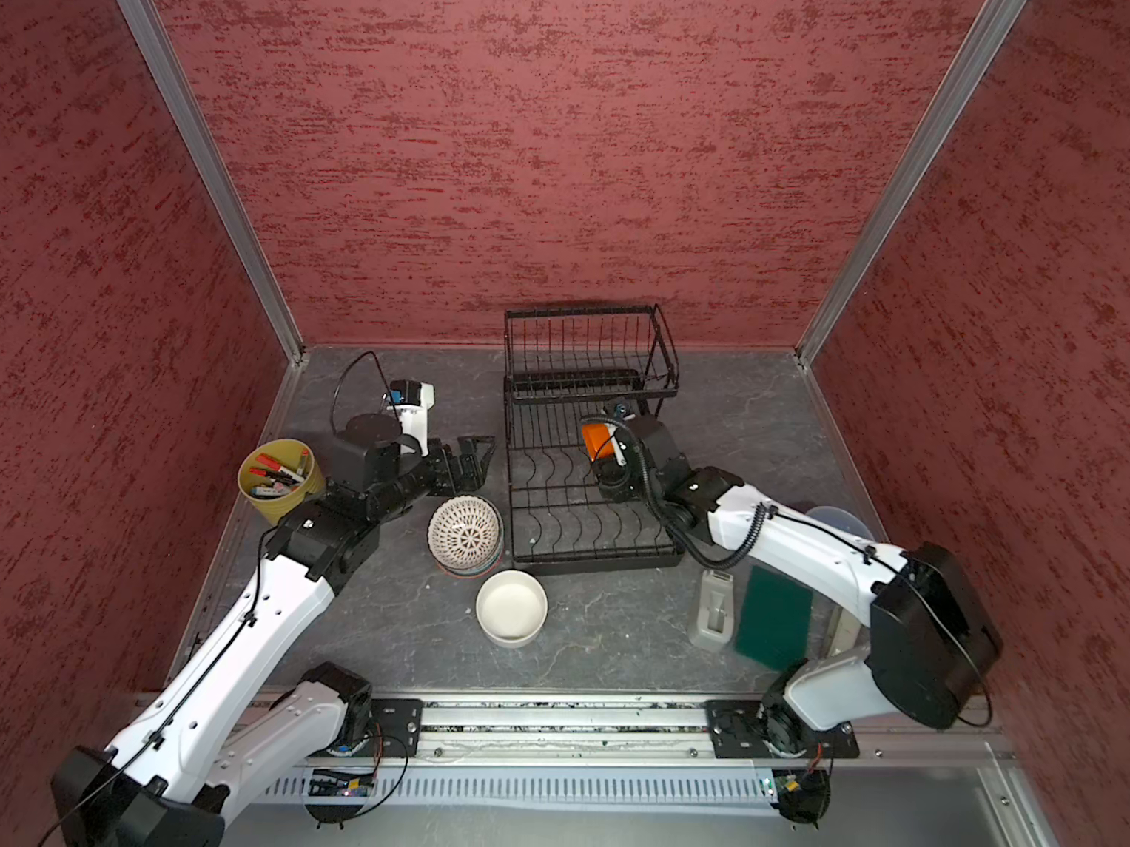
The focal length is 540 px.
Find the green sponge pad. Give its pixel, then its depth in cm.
(774, 623), 85.2 cm
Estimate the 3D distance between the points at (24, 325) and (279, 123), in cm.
49.4
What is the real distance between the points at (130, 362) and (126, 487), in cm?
17.7
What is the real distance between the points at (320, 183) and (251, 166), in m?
0.118
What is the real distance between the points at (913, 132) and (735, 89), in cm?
32.9
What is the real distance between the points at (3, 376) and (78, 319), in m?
0.120
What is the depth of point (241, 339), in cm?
105.6
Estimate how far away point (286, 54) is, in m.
0.806
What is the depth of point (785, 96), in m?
0.846
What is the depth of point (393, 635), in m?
0.837
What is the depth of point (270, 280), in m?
1.116
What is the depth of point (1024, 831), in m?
0.688
